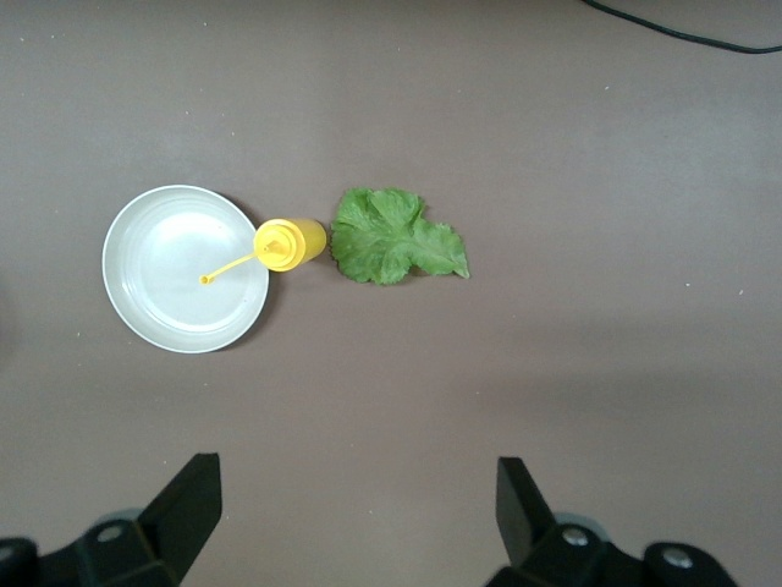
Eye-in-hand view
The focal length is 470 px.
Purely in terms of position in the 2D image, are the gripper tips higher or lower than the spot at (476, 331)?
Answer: lower
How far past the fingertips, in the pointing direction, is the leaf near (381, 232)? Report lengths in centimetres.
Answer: 40.1 cm
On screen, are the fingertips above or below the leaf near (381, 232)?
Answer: below
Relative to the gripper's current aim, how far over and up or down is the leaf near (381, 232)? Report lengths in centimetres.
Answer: right: 0.0 cm, up: 8.7 cm
